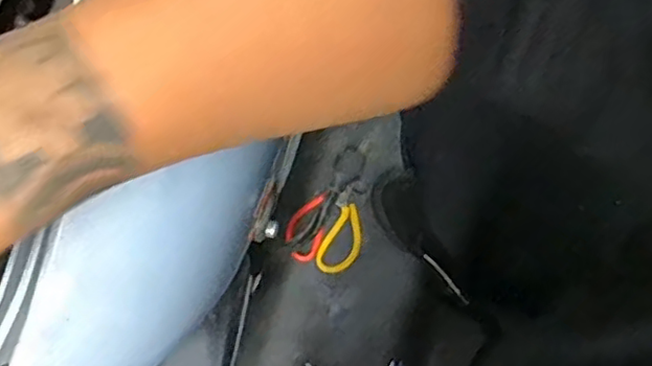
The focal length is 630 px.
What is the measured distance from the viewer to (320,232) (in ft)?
3.076

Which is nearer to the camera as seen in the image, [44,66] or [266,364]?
[44,66]

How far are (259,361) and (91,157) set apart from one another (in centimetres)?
76.5

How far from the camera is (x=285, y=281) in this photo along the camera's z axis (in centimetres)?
93.4

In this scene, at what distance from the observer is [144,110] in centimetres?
19.5

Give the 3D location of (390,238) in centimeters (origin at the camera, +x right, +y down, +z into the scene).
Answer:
(9.5, 8.2, 91.8)

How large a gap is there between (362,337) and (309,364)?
0.282ft

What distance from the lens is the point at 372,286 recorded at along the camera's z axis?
3.018 ft

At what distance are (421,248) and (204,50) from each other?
695mm

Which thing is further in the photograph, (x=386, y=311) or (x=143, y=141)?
(x=386, y=311)

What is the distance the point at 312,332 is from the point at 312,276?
3.15 inches

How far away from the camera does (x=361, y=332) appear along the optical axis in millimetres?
909

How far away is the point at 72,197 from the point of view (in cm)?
19.8

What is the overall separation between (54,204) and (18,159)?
0.77 inches

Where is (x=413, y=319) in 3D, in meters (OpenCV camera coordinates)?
(0.126, 0.195, 0.898)

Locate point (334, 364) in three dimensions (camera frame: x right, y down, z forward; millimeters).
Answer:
(12, 260, 904)

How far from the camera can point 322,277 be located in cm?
93.4

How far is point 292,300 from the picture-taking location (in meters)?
0.928

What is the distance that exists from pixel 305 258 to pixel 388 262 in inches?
4.85

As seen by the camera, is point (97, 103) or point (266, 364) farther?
point (266, 364)

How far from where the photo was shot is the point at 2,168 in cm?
17.9
